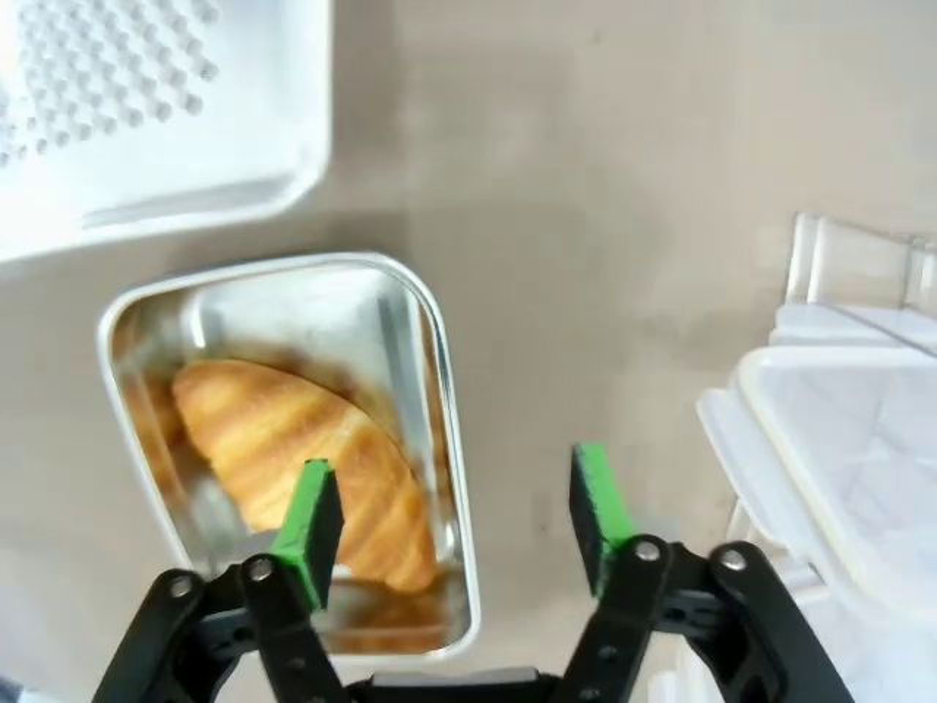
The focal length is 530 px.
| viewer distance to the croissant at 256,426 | 19 centimetres. |
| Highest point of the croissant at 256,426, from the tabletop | 5 centimetres. |
